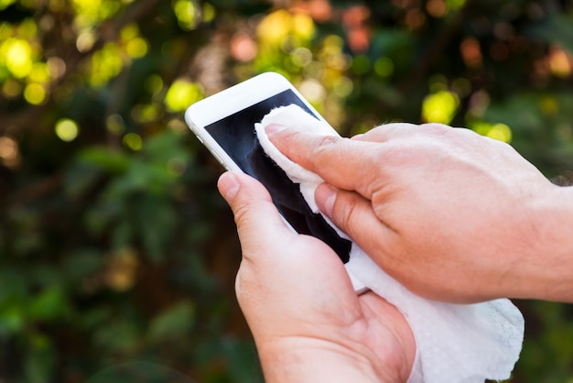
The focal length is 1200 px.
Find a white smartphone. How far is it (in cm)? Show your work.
Position in the image: (251, 158)
Opposite edges: (221, 91), (357, 290)
Span in the image = sqrt((357 - 221)**2 + (290 - 91)**2) = 241 px
Real span ~ 13.0 cm
Distance = focal length * real span / span in the image = 1200 * 13.0 / 241 = 64.7 cm
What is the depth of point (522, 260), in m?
0.56
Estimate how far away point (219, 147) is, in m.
0.64
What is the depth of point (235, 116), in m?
0.66
